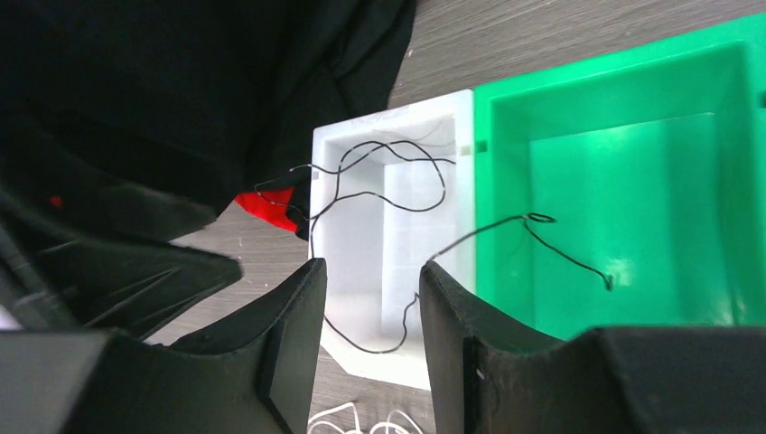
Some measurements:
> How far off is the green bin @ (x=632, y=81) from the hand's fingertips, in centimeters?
15.3
